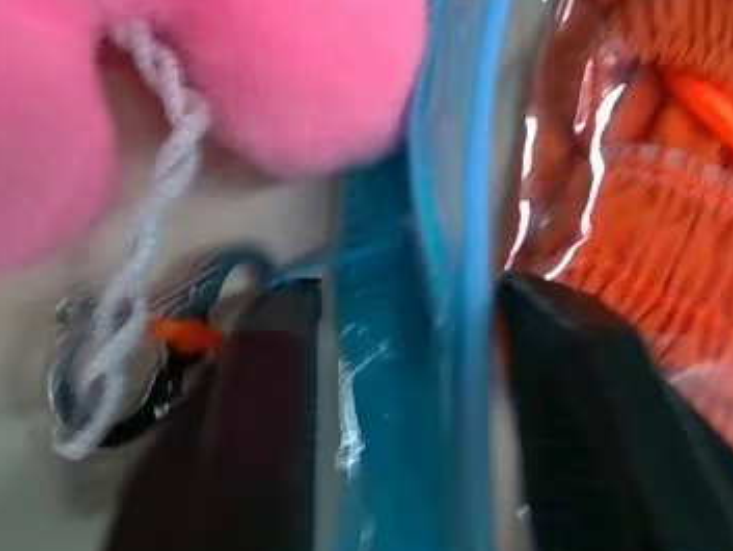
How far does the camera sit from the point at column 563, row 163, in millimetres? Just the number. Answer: 110
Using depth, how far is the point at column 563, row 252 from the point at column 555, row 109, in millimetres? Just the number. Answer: 20
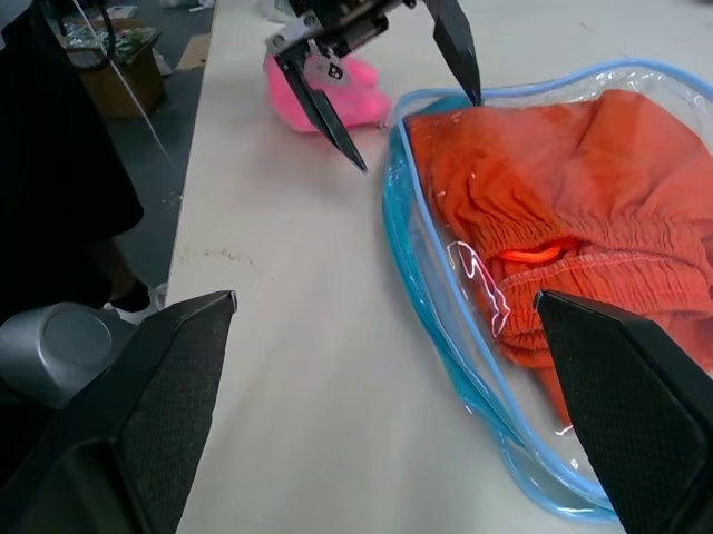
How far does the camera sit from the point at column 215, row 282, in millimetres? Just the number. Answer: 251
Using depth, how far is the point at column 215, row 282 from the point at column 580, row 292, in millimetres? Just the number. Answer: 187
